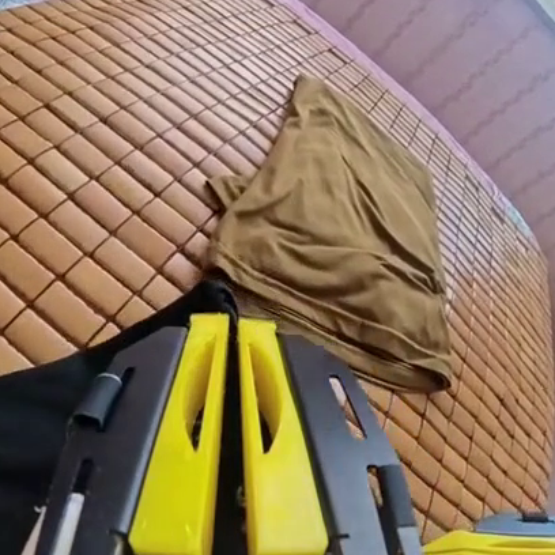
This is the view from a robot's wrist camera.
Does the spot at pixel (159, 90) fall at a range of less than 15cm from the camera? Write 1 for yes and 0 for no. 0
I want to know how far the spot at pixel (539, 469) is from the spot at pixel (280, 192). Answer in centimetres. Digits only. 48.8
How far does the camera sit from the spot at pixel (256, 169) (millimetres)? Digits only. 355
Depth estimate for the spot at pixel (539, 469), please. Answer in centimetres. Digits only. 41.0
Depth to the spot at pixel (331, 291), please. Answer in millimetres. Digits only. 314
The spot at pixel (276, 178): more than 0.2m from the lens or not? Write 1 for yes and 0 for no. 1
